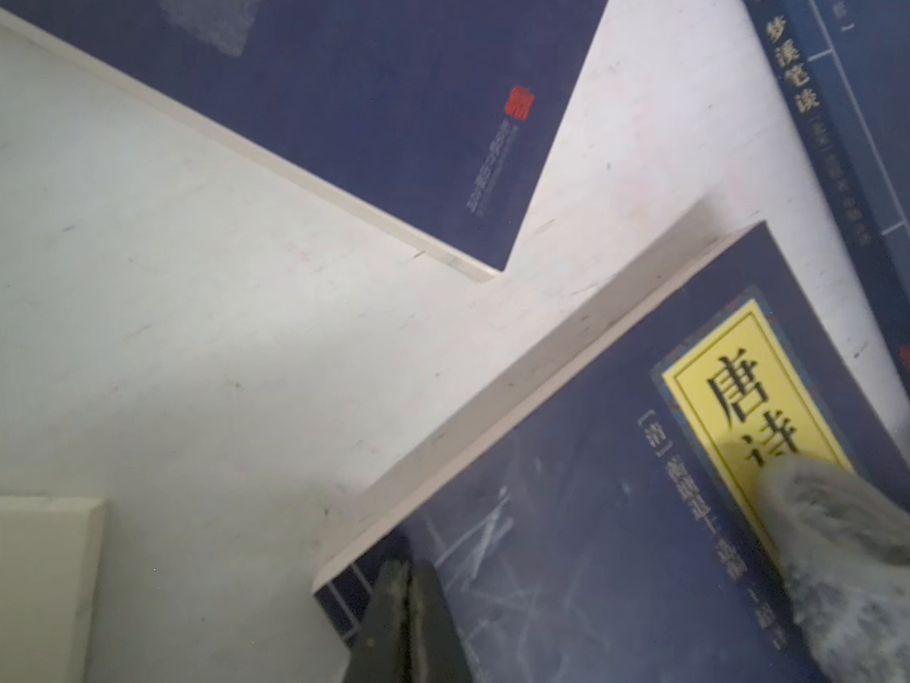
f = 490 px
Which way is the yellow label at (747, 409), left or right of the gripper jaws? Answer in a sentence.
=> Aligning the TCP with the yellow label at (747, 409) requires a shift to the right.
Would you say the end effector should go up or down, in its camera view, to point directly at the yellow label at (747, 409)? Answer in a sentence.
=> In the wrist camera image, pointing straight at the yellow label at (747, 409) requires the gripper to move up.
What is the depth gap between the gripper fingertips and the yellow label at (747, 409), along the approach direction only? Answer in a sentence.
=> Counting only the direction the gripper points, the yellow label at (747, 409) is ahead of the jaw tips by 25 mm.
